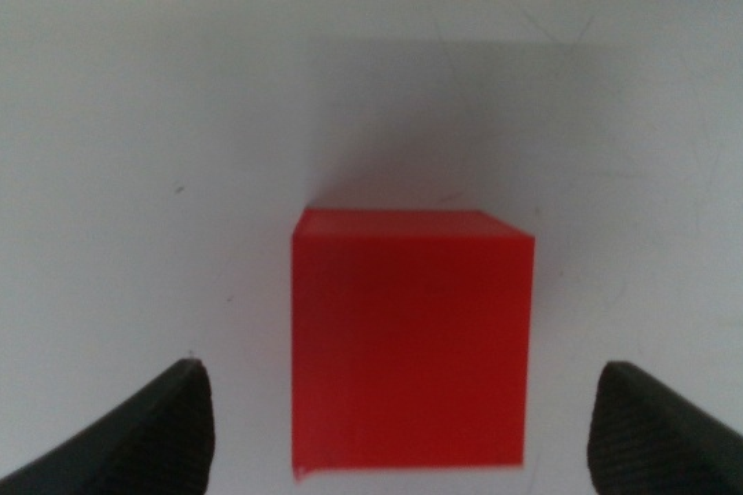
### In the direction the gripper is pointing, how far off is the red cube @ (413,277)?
1.9 centimeters.

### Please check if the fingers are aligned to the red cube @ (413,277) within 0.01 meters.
No.

